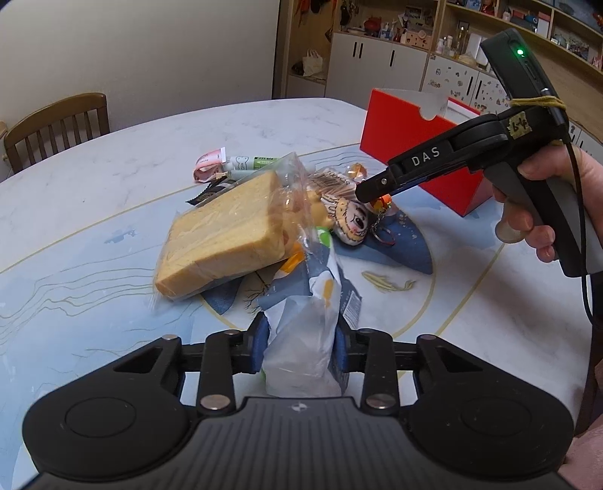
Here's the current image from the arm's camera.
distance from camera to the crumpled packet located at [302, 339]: 0.12 meters
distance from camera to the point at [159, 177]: 0.32 meters
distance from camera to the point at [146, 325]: 0.18 meters
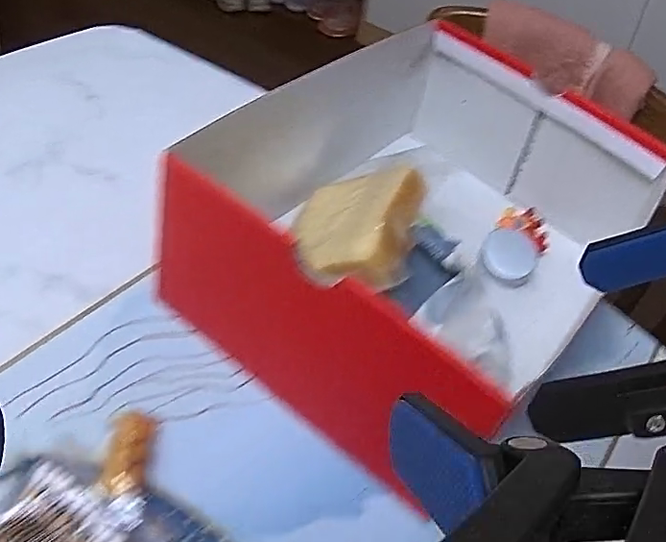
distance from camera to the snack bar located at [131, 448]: 0.33 meters
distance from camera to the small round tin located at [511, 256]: 0.49 meters
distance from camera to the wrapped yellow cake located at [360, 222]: 0.42 meters
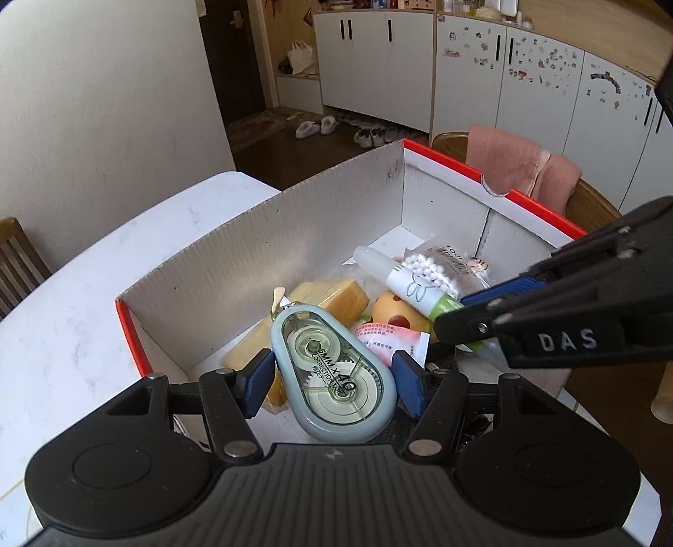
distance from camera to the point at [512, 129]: 1.31 meters
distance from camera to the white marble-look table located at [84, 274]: 0.33 meters
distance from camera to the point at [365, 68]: 1.75 meters
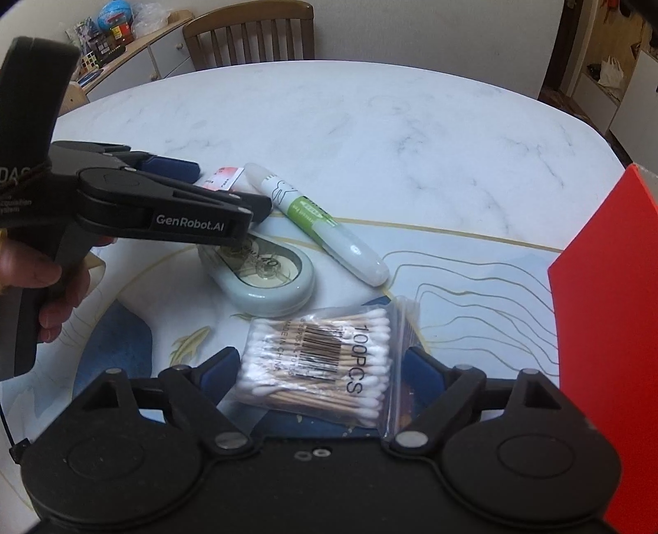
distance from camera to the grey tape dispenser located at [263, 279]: 0.16 meters
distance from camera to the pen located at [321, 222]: 0.19 meters
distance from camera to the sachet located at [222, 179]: 0.20 meters
